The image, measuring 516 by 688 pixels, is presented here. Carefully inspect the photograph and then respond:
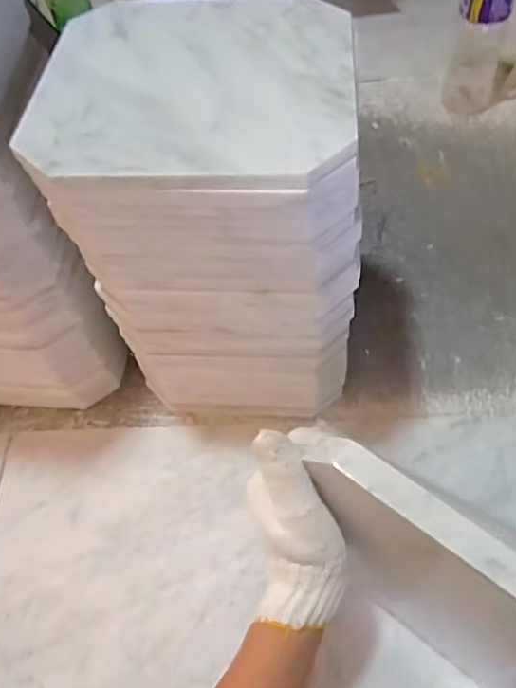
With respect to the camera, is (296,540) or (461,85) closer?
(296,540)

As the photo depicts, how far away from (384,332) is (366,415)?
0.105 m

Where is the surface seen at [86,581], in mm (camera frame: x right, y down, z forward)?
(-144, 200, 494)

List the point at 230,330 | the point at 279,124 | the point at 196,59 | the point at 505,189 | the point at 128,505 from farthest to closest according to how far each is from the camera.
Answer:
the point at 505,189 → the point at 128,505 → the point at 230,330 → the point at 196,59 → the point at 279,124

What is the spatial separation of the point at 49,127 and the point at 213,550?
0.346m

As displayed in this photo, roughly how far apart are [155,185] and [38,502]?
0.339 metres

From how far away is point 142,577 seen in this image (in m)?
0.495

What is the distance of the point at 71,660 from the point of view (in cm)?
46.3

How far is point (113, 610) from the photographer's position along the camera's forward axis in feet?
1.579

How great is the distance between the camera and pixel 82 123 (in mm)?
359

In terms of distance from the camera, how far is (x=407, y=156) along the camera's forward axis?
795 millimetres

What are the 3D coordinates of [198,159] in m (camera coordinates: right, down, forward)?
(-0.033, -0.103, 0.336)

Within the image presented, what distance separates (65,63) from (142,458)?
33.1 cm

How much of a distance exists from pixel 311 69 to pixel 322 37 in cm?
4.1

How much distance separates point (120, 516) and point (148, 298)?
213 mm

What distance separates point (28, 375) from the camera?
1.783ft

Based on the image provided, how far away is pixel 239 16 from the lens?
425mm

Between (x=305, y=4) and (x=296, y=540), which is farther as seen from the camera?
(x=305, y=4)

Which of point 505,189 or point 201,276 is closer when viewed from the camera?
point 201,276

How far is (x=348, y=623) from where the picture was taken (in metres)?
0.462

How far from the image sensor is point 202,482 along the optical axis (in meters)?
0.534

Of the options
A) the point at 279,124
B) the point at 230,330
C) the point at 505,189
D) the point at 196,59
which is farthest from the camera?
the point at 505,189

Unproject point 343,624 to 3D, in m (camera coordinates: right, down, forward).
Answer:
(0.069, 0.225, 0.462)
